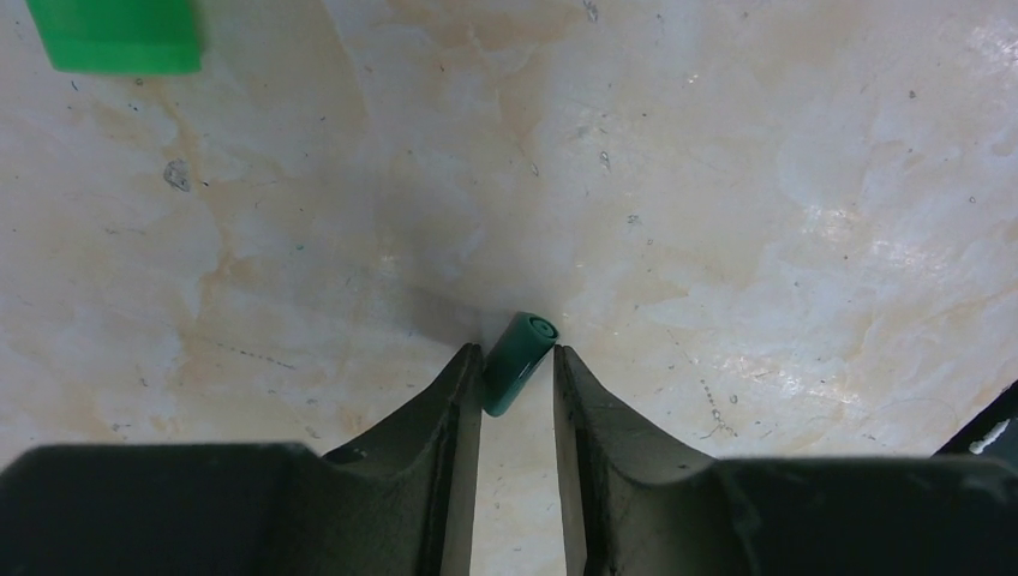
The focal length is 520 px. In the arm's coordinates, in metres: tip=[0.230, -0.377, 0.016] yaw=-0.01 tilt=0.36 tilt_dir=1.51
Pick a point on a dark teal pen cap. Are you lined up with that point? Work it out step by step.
Dark teal pen cap: pixel (519, 358)
Going straight down, the gripper lands at: (517, 355)
Error right in the picture ≈ 0.000 m
Error up in the picture ≈ 0.004 m
Picture right, in the arm's axes = (cos(yaw), sin(yaw)) = (cos(-0.01), sin(-0.01)) = (1.000, -0.010)
Picture up, in the arm's axes = (-sin(yaw), cos(yaw)) = (0.010, 1.000)
Move = error right × picture right + error up × picture up = 0.000 × (1.000, -0.010) + 0.004 × (0.010, 1.000) = (0.000, 0.004) m
Goal = tip + move = (0.230, -0.377) + (0.000, 0.004) = (0.230, -0.373) m
Length of the move = √(0.000² + 0.004²) = 0.004 m
Lined up (within 0.02 m)? 0.004 < 0.02, so yes
